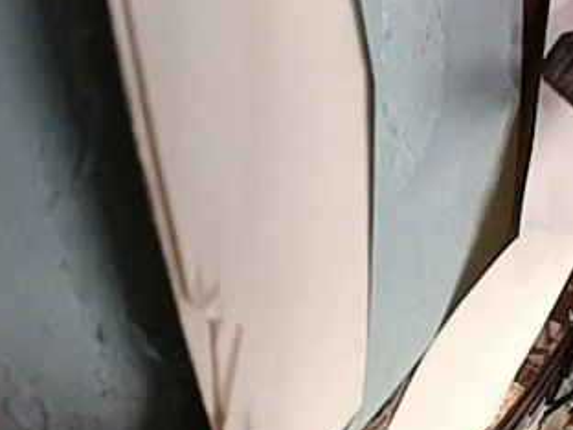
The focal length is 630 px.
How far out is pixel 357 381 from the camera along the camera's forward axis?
157 millimetres

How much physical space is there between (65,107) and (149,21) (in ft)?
0.047

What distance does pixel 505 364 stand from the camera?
0.939 feet

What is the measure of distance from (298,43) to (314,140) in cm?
1.8

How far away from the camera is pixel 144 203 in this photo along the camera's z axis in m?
0.082

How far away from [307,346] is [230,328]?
0.030m

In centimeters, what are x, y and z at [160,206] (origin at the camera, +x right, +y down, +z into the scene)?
(-1.6, -0.1, 8.1)

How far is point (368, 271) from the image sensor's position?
5.48 inches

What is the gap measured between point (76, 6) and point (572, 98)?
0.136 metres

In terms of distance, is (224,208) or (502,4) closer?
(224,208)

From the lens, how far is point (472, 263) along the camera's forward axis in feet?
0.635

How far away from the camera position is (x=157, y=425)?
0.097 metres

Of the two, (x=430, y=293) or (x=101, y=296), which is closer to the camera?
(x=101, y=296)

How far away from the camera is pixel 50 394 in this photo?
3.18 inches

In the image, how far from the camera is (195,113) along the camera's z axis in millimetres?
82

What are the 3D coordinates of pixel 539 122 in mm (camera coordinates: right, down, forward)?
(84, -29, 196)

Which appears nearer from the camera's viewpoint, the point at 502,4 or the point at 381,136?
the point at 381,136

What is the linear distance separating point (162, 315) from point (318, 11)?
52 millimetres

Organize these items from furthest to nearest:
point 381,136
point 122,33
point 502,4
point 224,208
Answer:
point 502,4 → point 381,136 → point 224,208 → point 122,33

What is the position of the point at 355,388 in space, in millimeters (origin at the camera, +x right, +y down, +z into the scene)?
(18, 45, 158)

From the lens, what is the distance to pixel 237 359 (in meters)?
0.108

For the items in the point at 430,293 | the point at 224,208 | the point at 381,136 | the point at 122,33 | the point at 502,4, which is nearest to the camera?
the point at 122,33

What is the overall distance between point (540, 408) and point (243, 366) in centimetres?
47.3
